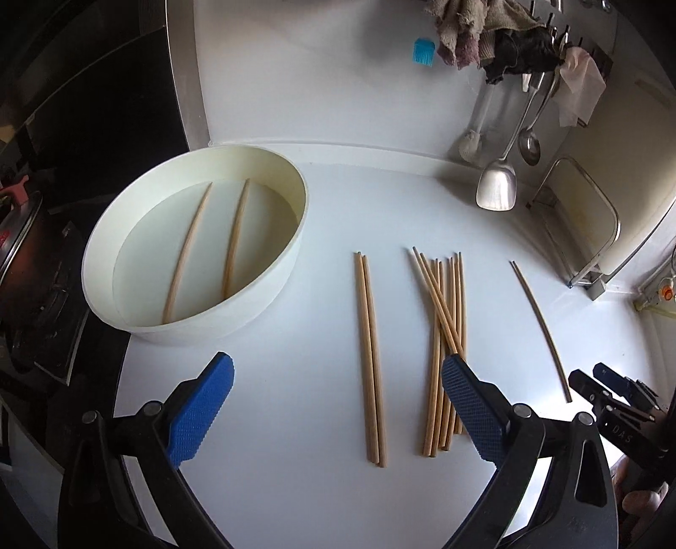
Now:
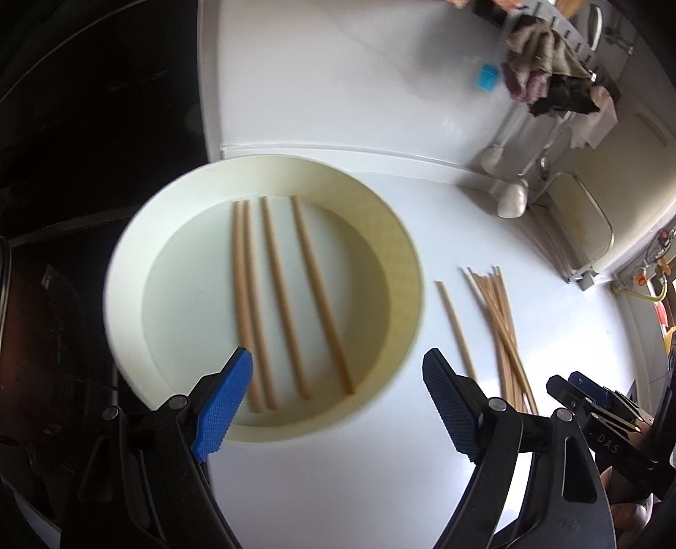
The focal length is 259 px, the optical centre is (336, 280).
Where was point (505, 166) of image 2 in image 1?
[487, 154]
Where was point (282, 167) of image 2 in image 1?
[236, 155]
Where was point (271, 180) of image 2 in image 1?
[227, 166]
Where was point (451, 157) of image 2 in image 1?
[423, 146]
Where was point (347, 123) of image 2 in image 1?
[309, 119]
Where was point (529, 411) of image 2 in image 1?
hidden
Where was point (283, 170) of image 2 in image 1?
[236, 157]
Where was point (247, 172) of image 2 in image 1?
[212, 160]
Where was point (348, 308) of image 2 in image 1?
[253, 262]
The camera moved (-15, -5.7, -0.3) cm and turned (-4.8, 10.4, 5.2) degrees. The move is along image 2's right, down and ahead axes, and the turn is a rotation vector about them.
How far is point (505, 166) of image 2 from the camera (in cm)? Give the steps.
Same point in image 1: (487, 154)
Lens distortion: too large to triangulate
Depth by eye: about 41.2 cm
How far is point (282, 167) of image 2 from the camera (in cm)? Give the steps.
Same point in image 1: (236, 155)
Lens distortion: too large to triangulate
Depth by eye: about 27.3 cm
